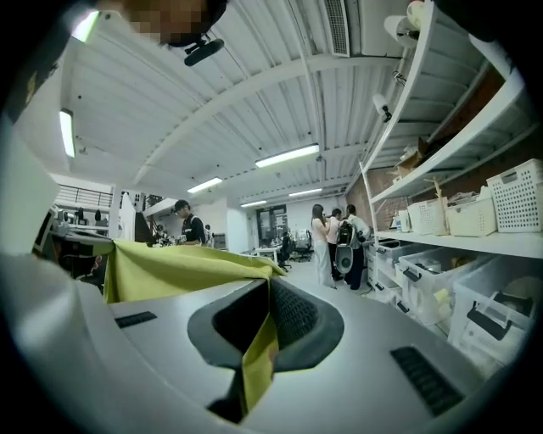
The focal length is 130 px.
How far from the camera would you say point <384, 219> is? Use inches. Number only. 84.7
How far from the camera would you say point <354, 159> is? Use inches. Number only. 121.6
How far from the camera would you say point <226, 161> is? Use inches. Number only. 111.5
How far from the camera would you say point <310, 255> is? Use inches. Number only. 201.2
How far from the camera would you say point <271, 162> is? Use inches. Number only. 94.0
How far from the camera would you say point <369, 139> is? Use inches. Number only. 86.1
